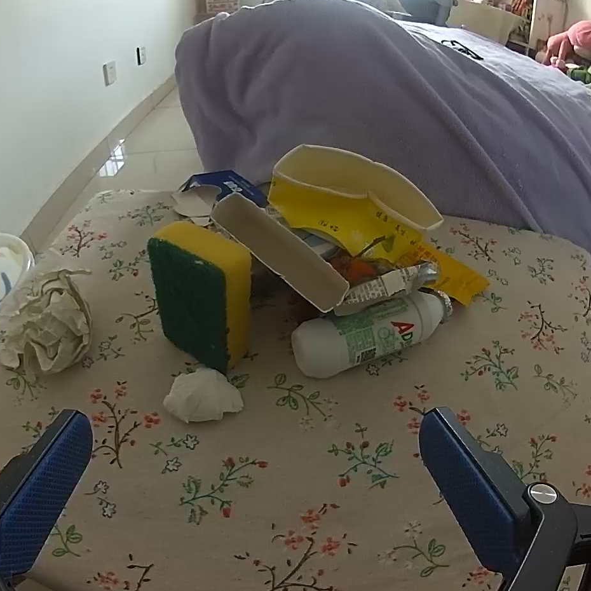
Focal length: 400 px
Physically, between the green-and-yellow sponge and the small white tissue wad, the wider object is the green-and-yellow sponge.
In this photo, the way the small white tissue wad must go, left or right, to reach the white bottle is right.
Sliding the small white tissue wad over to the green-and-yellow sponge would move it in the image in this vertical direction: up.
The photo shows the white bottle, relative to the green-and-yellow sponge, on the right.
